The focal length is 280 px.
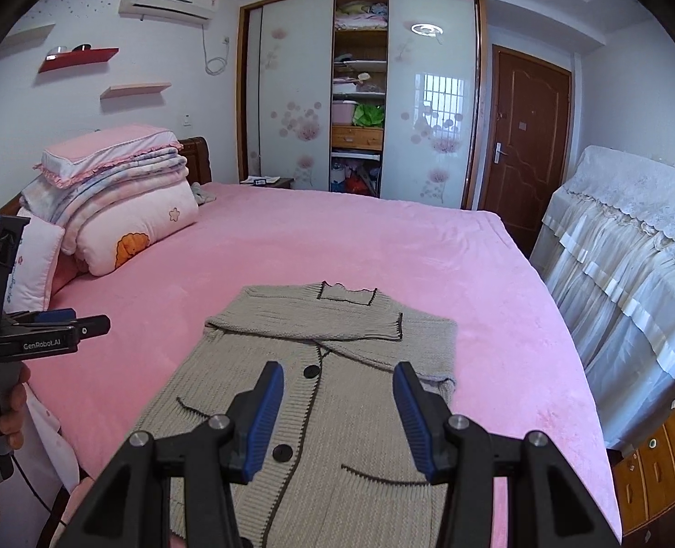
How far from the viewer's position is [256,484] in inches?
11.01

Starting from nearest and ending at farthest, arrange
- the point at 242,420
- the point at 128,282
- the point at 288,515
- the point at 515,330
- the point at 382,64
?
1. the point at 242,420
2. the point at 288,515
3. the point at 515,330
4. the point at 128,282
5. the point at 382,64

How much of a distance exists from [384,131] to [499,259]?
1.53 meters

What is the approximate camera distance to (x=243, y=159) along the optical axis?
2413 mm

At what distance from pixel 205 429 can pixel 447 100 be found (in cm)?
229.4

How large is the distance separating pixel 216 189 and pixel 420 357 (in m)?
1.77

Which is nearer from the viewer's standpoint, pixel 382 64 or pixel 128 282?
pixel 128 282

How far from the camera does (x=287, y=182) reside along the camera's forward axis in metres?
2.25

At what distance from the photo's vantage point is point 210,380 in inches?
16.99

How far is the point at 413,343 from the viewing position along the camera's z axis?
52.5 cm

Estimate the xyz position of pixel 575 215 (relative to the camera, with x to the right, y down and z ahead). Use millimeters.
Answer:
(1320, -362, 1137)

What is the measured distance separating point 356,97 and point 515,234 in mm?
2048

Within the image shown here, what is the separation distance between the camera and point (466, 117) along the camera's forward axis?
1.73 meters

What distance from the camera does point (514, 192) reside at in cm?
233.0

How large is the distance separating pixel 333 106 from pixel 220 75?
102.6 cm

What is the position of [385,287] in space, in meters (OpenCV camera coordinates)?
(0.125, 0.034, 0.735)

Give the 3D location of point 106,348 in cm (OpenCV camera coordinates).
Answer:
(-54.0, 16.0, 47.8)

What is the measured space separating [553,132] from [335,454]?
10.165ft

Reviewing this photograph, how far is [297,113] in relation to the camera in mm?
2082

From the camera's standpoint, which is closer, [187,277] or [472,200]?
[187,277]

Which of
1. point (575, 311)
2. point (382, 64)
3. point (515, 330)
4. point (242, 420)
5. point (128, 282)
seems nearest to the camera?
point (242, 420)

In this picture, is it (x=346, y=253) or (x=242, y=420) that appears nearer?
(x=242, y=420)

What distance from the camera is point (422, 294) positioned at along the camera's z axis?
0.71 meters
